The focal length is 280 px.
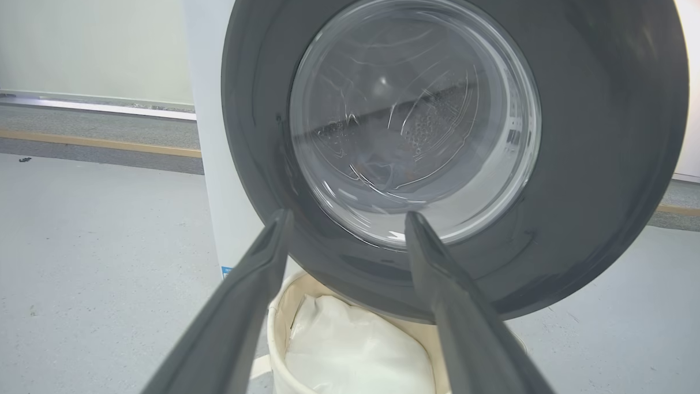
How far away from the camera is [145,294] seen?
0.729 metres

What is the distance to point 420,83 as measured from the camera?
1.379ft

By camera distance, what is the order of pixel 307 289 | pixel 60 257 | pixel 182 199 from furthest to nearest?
1. pixel 182 199
2. pixel 60 257
3. pixel 307 289

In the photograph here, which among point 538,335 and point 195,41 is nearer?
point 195,41

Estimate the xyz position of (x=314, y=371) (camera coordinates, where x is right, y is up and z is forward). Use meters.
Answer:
(-0.061, -0.296, 0.489)

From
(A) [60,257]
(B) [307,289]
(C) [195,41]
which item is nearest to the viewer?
(C) [195,41]

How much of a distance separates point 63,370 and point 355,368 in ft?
1.927

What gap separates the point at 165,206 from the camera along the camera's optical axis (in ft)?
3.530

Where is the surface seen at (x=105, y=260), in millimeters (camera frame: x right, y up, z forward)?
(-711, -184, 821)

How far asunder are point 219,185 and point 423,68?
38.8 centimetres

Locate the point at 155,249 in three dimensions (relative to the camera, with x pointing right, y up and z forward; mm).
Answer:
(-597, -161, 875)

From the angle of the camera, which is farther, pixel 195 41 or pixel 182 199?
pixel 182 199

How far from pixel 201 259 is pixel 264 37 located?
71.0 centimetres

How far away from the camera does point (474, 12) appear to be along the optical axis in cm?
35.1

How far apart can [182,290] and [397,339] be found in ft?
1.853

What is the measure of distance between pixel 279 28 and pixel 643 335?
1.124 meters

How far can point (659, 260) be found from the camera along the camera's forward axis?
3.270 feet

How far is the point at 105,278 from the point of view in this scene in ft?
2.504

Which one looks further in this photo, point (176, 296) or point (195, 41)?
point (176, 296)

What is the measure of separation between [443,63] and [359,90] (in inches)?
5.06

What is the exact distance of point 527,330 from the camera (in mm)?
712

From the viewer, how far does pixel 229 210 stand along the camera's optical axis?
52.7 cm

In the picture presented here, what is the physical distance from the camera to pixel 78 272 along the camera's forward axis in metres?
0.775
